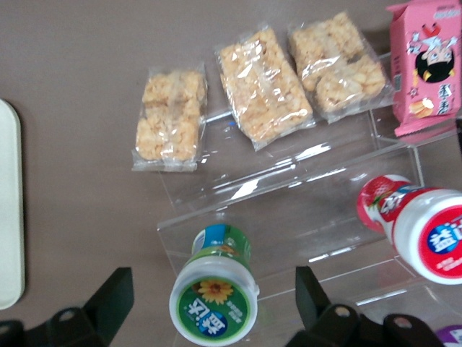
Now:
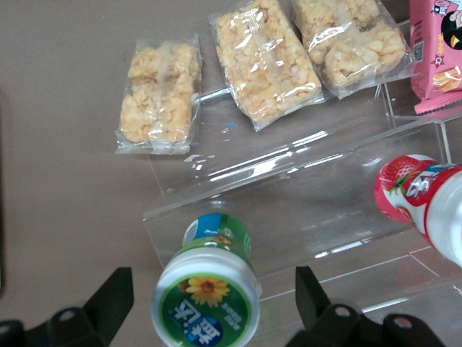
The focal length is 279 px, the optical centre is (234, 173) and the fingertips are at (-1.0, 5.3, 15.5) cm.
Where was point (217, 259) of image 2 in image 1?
[222, 266]
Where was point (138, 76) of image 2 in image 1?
[151, 102]
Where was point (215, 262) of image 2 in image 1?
[220, 268]
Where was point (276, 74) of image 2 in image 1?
[273, 100]
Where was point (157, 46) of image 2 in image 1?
[168, 73]
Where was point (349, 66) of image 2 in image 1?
[337, 96]
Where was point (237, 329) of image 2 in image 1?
[238, 322]
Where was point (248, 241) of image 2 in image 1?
[248, 249]
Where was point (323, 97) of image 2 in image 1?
[314, 121]
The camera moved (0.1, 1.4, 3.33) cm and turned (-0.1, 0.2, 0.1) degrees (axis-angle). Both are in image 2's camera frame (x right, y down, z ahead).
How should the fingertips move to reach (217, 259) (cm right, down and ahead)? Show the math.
Match in image 1: (222, 266)
Lens distortion: small
With the camera's turn undone = (222, 266) rotated by (0.1, -0.2, -0.1) degrees = (221, 265)
Parallax in y = 265 - 259 = 6 px, too small to triangulate
Depth ≈ 13.9 cm
Right of the camera = (x - centre x) * depth / focal length = (217 - 234) * 13.9 / 279 = -0.8 cm
Down from the camera = (y - centre y) * depth / focal length = (259 - 173) * 13.9 / 279 = 4.3 cm
From the fingertips = (right, down, depth) - fingertips = (-0.8, 4.3, 13.9) - (-1.0, 5.3, 15.5) = (0.2, -1.0, -1.6) cm
Is that point where the fingertips would close? maybe
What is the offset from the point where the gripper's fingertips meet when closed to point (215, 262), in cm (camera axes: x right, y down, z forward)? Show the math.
Match in image 1: (220, 268)
Lens distortion: small
With the camera's turn undone = (220, 268) rotated by (0.1, -0.2, -0.1) degrees = (219, 267)
Parallax in y = 267 - 262 = 5 px, too small to triangulate
Depth ≈ 13.6 cm
Right of the camera = (x - centre x) * depth / focal length = (215 - 234) * 13.6 / 279 = -0.9 cm
Down from the camera = (y - centre y) * depth / focal length = (262 - 173) * 13.6 / 279 = 4.3 cm
From the fingertips = (right, down, depth) - fingertips = (-0.9, 4.3, 13.6) - (-1.0, 5.3, 15.5) = (0.1, -1.0, -1.9) cm
Is that point where the fingertips would close? maybe
